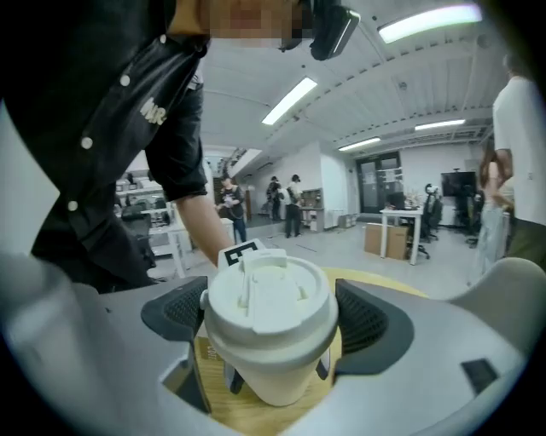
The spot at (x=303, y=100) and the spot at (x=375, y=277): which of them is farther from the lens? The spot at (x=303, y=100)
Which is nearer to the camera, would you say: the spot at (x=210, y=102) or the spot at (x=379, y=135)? The spot at (x=210, y=102)
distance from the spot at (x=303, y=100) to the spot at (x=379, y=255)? 3.20 meters
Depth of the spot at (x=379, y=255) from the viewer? 1.83 meters
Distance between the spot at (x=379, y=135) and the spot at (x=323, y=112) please 1.83 meters
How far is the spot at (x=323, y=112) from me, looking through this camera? 2.30 meters
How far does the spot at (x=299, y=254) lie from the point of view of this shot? 2.38 meters
